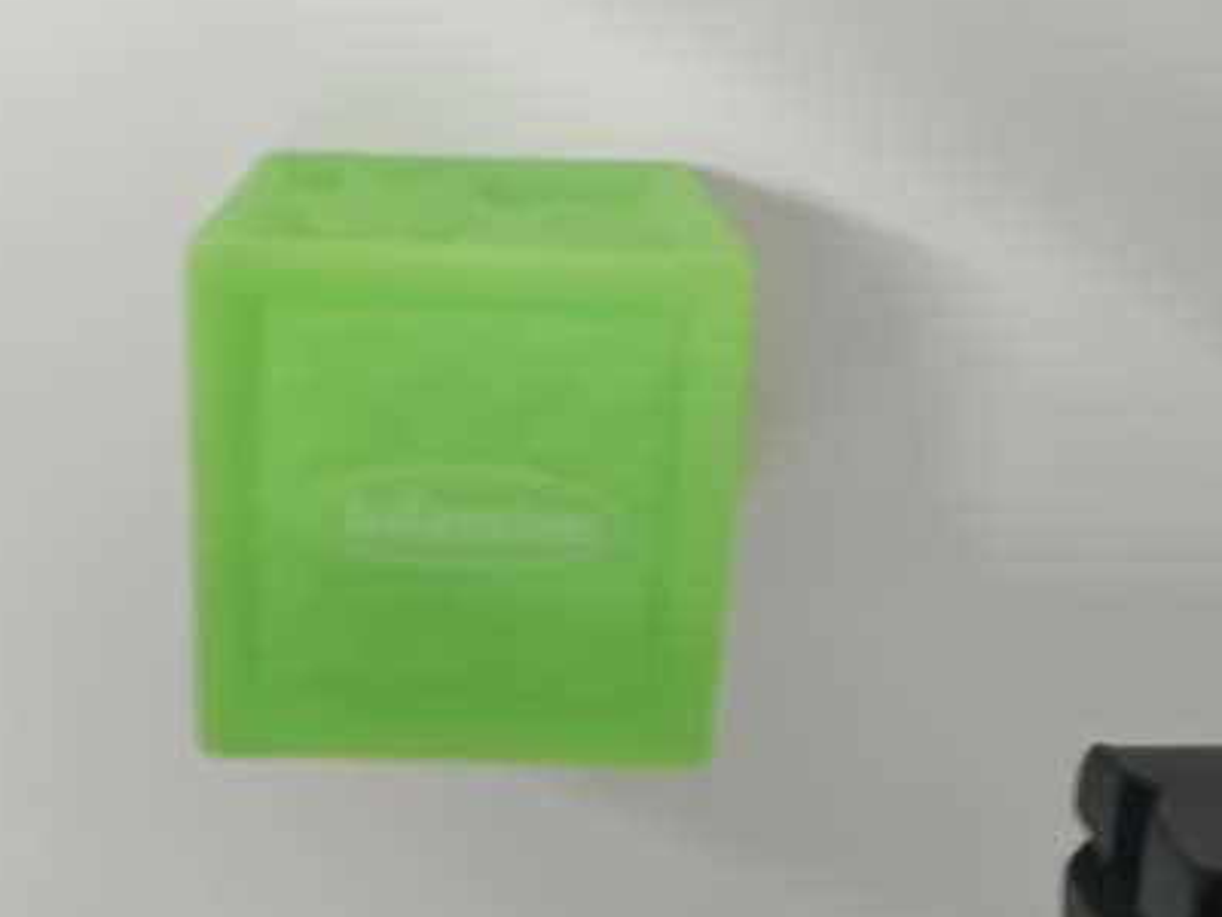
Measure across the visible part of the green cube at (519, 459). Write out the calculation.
Physical size ~ 5.4 cm
Endpoints: (195, 452), (742, 465)
Size in pixels = sqrt((742 - 195)**2 + (465 - 452)**2) = 547 px
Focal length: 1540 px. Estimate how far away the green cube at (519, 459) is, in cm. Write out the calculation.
Distance from the camera = focal length * physical size / size in pixels = 1540 * 5.4 / 547 = 15.2 cm
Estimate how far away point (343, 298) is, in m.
0.147
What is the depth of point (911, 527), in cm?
20.9
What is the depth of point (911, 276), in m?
0.199
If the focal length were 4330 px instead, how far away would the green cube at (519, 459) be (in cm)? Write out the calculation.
Distance from the camera = focal length * physical size / size in pixels = 4330 * 5.4 / 547 = 42.7 cm
